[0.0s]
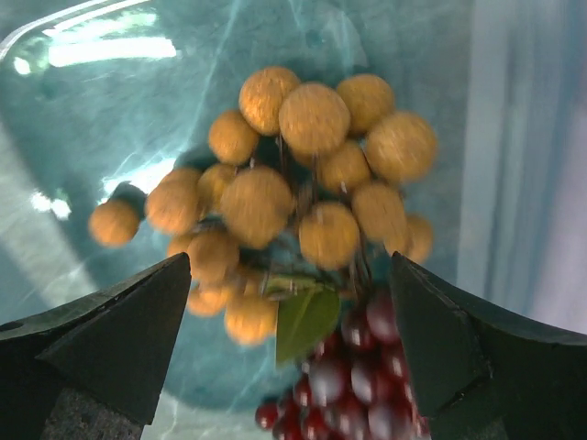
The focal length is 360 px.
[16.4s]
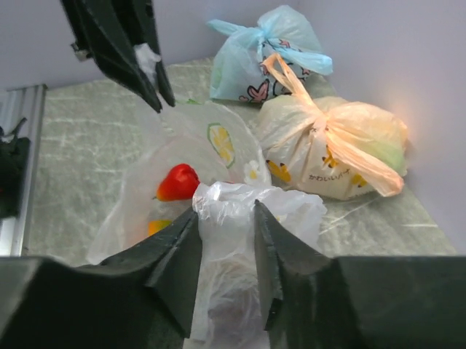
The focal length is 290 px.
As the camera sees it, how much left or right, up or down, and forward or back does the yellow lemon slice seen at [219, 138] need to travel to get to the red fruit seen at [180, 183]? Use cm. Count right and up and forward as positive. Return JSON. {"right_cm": -7.2, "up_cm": -6.3, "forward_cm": 10.0}
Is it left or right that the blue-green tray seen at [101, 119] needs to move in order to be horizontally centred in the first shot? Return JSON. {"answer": "right"}
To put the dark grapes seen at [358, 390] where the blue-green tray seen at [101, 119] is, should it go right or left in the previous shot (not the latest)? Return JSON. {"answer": "left"}
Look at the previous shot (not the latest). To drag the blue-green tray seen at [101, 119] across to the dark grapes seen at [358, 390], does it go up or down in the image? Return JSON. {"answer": "down"}
